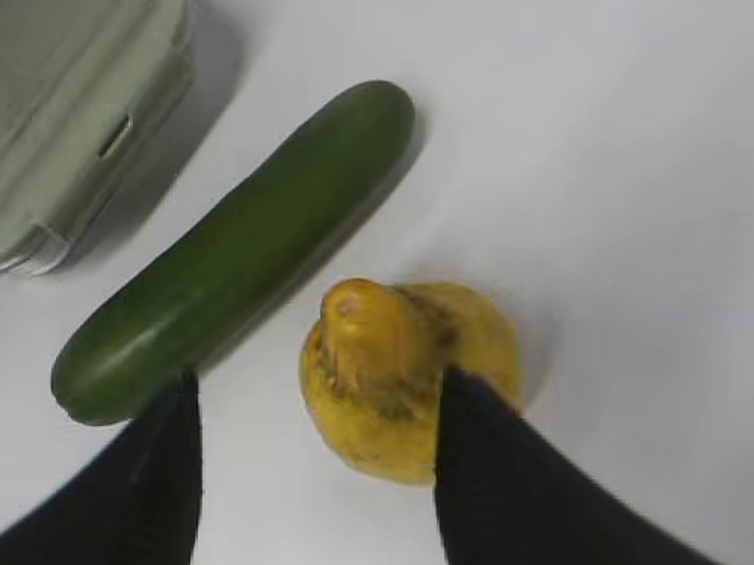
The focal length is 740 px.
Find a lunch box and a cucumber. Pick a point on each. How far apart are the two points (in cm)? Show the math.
Lunch box: pixel (5, 103), depth ≈ 27.1 cm
Cucumber: pixel (239, 266), depth ≈ 26.4 cm
Offset across the image ≈ 10.4 cm
Depth offset = 27.1 - 26.4 = 0.7 cm
Total distance = √(offset across the image² + depth offset²) = √(10.4² + 0.7²) = 10.4 cm
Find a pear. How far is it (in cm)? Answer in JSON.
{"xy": [407, 375], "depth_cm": 21.2}
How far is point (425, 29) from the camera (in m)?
0.331
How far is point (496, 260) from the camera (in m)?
0.293
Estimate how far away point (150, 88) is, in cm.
27.7
